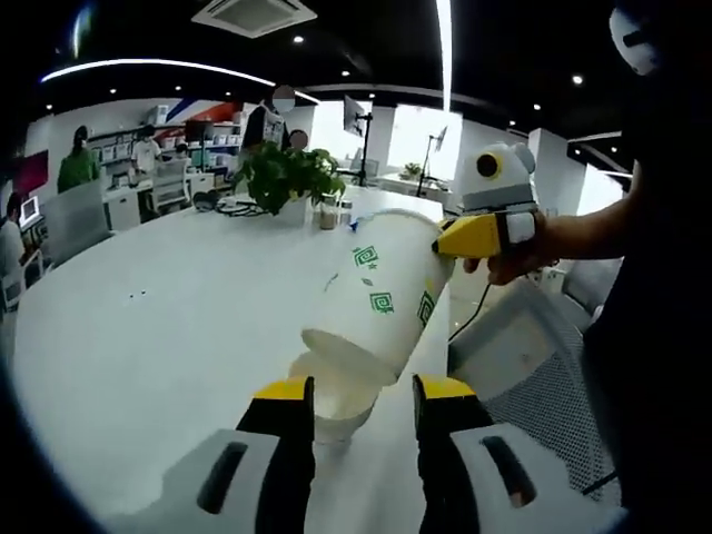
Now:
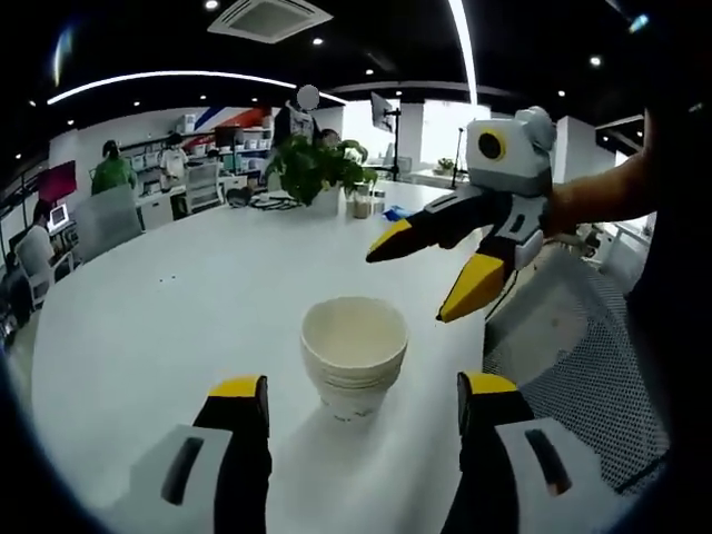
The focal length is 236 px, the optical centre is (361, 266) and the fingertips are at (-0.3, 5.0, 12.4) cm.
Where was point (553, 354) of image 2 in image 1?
[510, 381]
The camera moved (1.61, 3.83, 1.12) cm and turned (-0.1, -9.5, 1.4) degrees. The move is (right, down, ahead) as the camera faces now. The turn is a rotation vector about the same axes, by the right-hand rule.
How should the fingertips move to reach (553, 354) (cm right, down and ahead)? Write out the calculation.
In image 1: (510, 381)
Lens distortion: too large to triangulate
Depth by eye ~ 20.4 cm
Right of the camera ~ 23.8 cm
Down from the camera ~ 11.0 cm
From the fingertips = (right, down, depth) - fingertips = (23.8, 11.0, 20.4) - (-0.3, 5.0, 12.4) = (24.1, 6.0, 8.0) cm
Between the fingers? no
